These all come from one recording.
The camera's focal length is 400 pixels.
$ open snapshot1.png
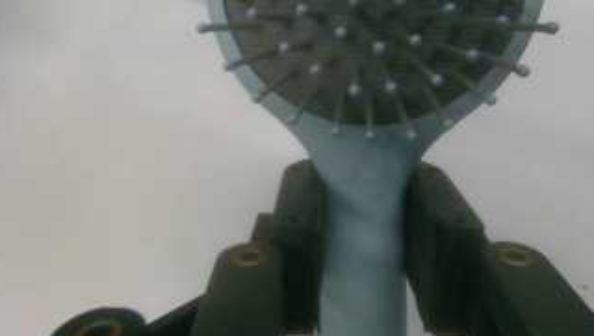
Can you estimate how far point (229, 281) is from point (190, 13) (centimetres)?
28.3
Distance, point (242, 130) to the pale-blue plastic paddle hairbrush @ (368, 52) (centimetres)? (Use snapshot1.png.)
17.0
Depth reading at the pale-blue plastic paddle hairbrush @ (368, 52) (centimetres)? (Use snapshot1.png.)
7.9
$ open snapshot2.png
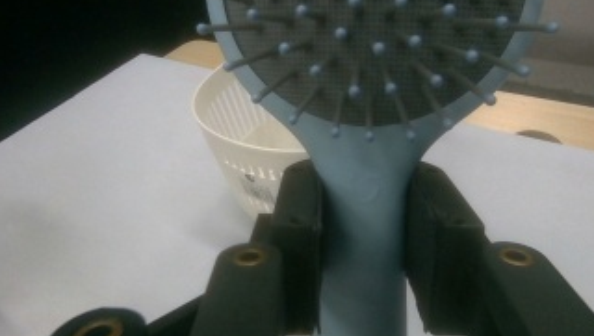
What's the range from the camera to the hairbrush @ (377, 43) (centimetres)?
7.8
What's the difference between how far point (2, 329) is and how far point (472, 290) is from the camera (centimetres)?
24.0
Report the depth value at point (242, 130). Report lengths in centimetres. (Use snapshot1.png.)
24.3
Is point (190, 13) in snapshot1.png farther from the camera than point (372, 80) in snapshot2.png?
Yes.
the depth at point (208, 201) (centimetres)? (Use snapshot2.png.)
37.3
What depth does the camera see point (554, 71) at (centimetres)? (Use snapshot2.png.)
156.1
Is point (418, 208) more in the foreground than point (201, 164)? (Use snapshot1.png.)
Yes.
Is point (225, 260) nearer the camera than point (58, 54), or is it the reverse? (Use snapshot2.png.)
point (225, 260)
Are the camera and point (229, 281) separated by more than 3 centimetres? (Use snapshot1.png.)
Yes.
